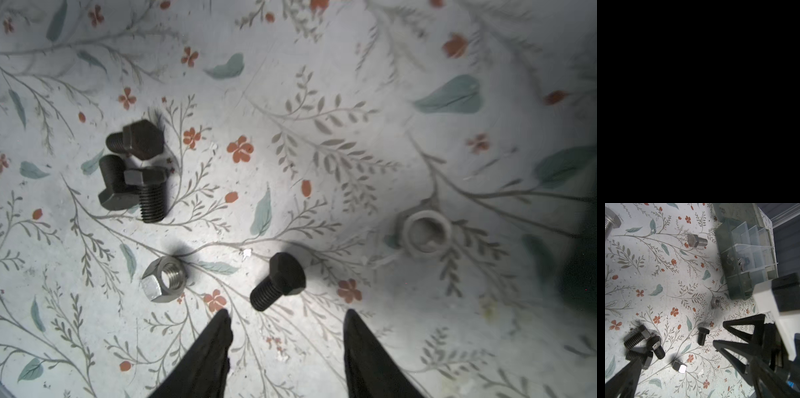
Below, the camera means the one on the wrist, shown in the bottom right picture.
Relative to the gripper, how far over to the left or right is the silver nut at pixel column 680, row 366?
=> Something like 0.024 meters to the left.
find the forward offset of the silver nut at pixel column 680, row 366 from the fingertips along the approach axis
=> Around 0.058 meters forward.
